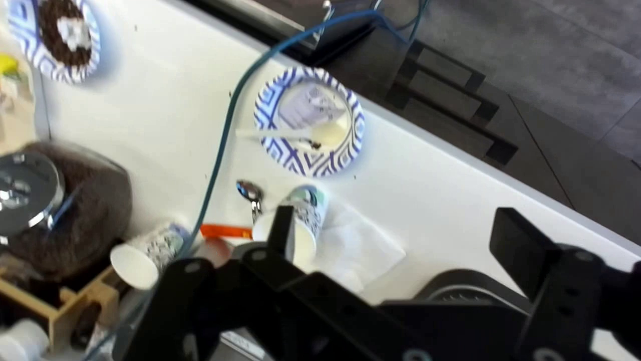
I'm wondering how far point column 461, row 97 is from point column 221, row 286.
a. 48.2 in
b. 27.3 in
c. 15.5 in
a
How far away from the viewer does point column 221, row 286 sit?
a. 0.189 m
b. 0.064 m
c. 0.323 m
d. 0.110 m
d
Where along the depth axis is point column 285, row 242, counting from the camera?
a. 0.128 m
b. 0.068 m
a
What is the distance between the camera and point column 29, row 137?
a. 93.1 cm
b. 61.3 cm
b
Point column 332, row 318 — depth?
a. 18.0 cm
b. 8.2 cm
b
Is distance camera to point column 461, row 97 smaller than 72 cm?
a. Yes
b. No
b
